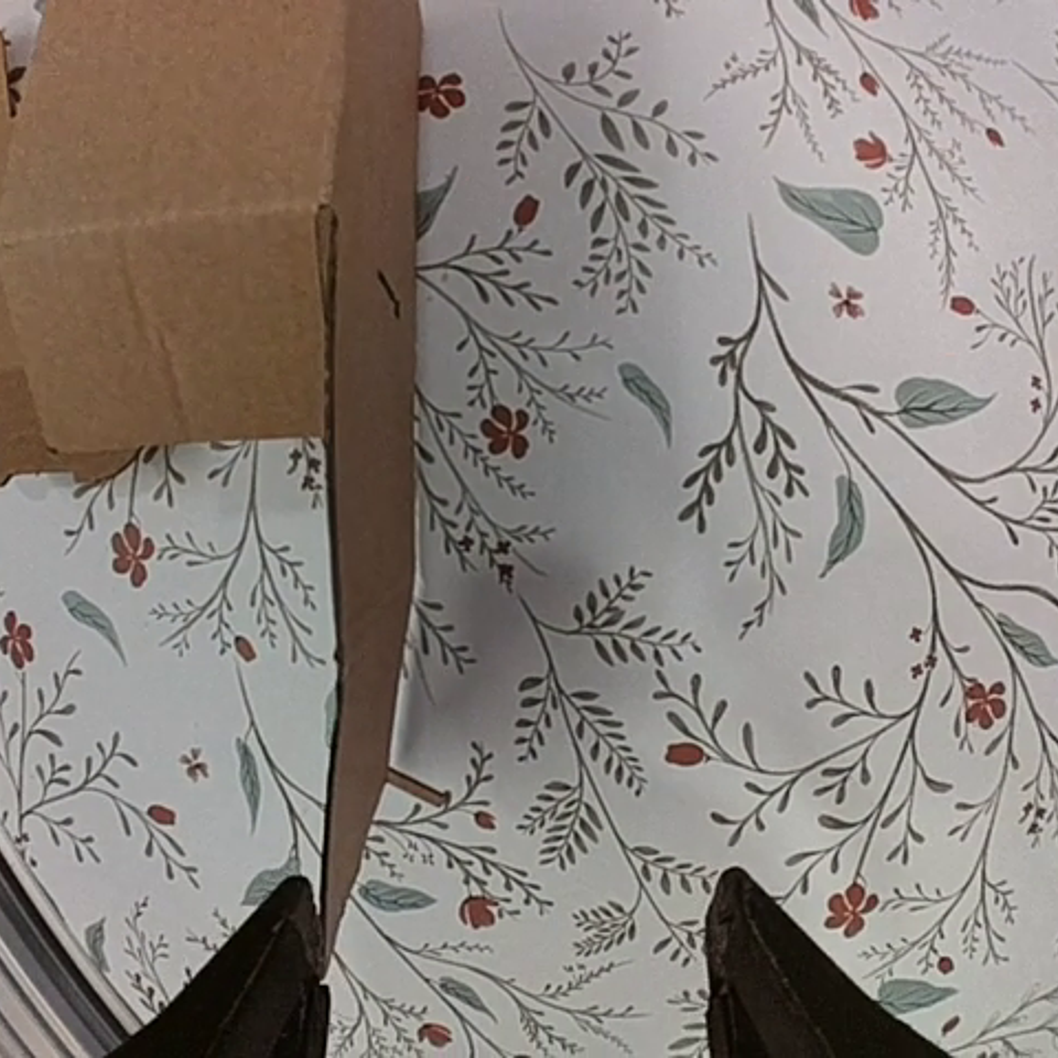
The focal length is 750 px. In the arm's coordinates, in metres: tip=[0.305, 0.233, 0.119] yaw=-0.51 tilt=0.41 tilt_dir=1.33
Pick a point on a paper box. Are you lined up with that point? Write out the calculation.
Paper box: at (159, 254)
Going straight down, the gripper lands at: (556, 701)
Error right in the image ≈ -0.053 m
Error up in the image ≈ 0.095 m
Image right, in the arm's axes = (cos(yaw), sin(yaw)) = (cos(-0.51), sin(-0.51)) = (0.873, -0.488)
Image up, in the arm's axes = (-sin(yaw), cos(yaw)) = (0.488, 0.873)
Move = error right · image right + error up · image up = -0.053 · (0.873, -0.488) + 0.095 · (0.488, 0.873) = (0.000, 0.109) m
Goal = tip + move = (0.305, 0.233) + (0.000, 0.109) = (0.305, 0.342) m
Distance to move = √(0.000² + 0.109²) = 0.109 m
Lined up (within 0.02 m)? 0.109 ≥ 0.02, so no
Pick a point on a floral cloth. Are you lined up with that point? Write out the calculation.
Floral cloth: at (812, 450)
Going straight down, the gripper lands at: (556, 701)
Error right in the image ≈ 0.071 m
Error up in the image ≈ 0.067 m
Image right, in the arm's axes = (cos(yaw), sin(yaw)) = (cos(-0.51), sin(-0.51)) = (0.873, -0.488)
Image up, in the arm's axes = (-sin(yaw), cos(yaw)) = (0.488, 0.873)
Move = error right · image right + error up · image up = 0.071 · (0.873, -0.488) + 0.067 · (0.488, 0.873) = (0.095, 0.024) m
Goal = tip + move = (0.305, 0.233) + (0.095, 0.024) = (0.400, 0.257) m
Distance to move = √(0.095² + 0.024²) = 0.098 m
Lined up (within 0.02 m)? 0.098 ≥ 0.02, so no
